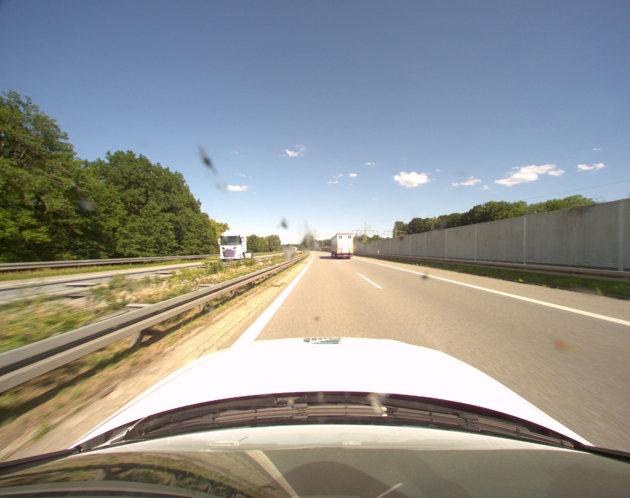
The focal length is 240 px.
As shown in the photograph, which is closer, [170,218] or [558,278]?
[558,278]

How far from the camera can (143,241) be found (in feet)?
137

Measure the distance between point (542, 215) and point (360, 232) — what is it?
24.4m

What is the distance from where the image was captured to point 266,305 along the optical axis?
670 cm

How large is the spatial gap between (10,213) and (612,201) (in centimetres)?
4995

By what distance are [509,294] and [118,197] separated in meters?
59.7

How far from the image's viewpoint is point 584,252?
32.3 feet

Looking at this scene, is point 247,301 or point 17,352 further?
point 247,301

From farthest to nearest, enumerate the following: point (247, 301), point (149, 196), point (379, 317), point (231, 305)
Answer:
point (149, 196) → point (247, 301) → point (231, 305) → point (379, 317)

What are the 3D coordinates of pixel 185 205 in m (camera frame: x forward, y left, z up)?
(57.71, 32.76, 10.08)

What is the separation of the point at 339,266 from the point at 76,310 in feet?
65.2

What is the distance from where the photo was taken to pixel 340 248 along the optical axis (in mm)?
35732

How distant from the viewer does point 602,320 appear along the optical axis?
15.9ft

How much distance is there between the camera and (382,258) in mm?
35941

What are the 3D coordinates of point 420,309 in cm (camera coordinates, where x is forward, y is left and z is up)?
(599, -256, -154)

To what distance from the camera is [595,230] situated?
9.47 m

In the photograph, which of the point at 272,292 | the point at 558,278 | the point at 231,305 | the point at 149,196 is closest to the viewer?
the point at 231,305

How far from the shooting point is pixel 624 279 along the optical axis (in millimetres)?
6938

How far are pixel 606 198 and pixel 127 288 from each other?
1585 cm

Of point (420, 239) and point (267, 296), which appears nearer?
point (267, 296)

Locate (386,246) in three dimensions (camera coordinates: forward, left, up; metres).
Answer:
(38.70, -11.03, 0.23)

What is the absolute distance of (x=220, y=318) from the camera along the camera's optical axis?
5.43 meters

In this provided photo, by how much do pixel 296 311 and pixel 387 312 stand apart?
225 cm
